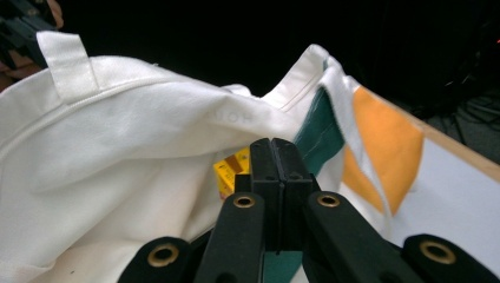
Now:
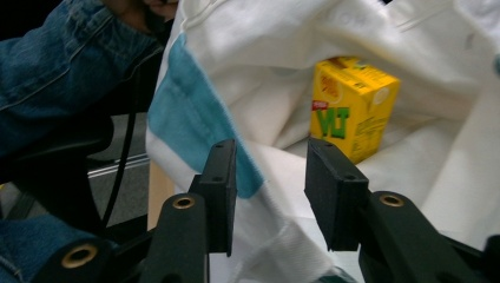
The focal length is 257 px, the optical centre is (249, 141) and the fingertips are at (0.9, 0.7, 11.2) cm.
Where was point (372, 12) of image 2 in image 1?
[256, 109]
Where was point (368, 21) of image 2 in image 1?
[255, 116]
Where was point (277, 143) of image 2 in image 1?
[188, 231]
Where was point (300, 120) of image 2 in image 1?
[209, 203]
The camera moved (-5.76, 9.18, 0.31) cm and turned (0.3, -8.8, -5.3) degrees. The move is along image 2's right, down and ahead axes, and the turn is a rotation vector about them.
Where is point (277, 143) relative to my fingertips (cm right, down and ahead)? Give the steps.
In image 1: (188, 231)
Lens distortion: small
With the camera's turn undone = (188, 231) rotated by (-0.3, 8.8, 5.3) degrees = (221, 226)
Parallax in y = 226 − 143 = 83 px
Pixels from centre = 226 − 141 = 85 px
Depth = (focal length × move down − pixels from centre × move ahead) ÷ parallax = (257 × 9.18 − 85 × 0.31) ÷ 83 = (2359.26 − 26.35) ÷ 83 = 2332.91 ÷ 83 = 28.1 cm
Right of the camera = (x − centre x) × depth ÷ focal length = (277 − 249) × 28.1 ÷ 257 = 3.1 cm
Down from the camera = (y − centre y) × depth ÷ focal length = (143 − 141) × 28.1 ÷ 257 = 0.2 cm
From the fingertips = (right, down, depth) − fingertips = (3.1, 0.2, 28.1) − (0.9, 0.7, 11.2) = (2.2, -0.5, 16.9) cm
Between the fingers? no
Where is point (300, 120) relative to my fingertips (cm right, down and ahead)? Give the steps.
In image 1: (209, 203)
Lens distortion: small
With the camera's turn undone = (209, 203) rotated by (-0.3, 8.8, 5.3) degrees = (243, 201)
Parallax in y = 201 − 120 = 81 px
Pixels from centre = 201 − 141 = 60 px
Depth = (focal length × move down − pixels from centre × move ahead) ÷ parallax = (257 × 9.18 − 60 × 0.31) ÷ 81 = (2359.26 − 18.6) ÷ 81 = 2340.66 ÷ 81 = 28.9 cm
Right of the camera = (x − centre x) × depth ÷ focal length = (300 − 249) × 28.9 ÷ 257 = 5.7 cm
Down from the camera = (y − centre y) × depth ÷ focal length = (120 − 141) × 28.9 ÷ 257 = -2.4 cm
From the fingertips = (right, down, depth) − fingertips = (5.7, -2.4, 28.9) − (0.9, 0.7, 11.2) = (4.8, -3.1, 17.7) cm
Between the fingers? no
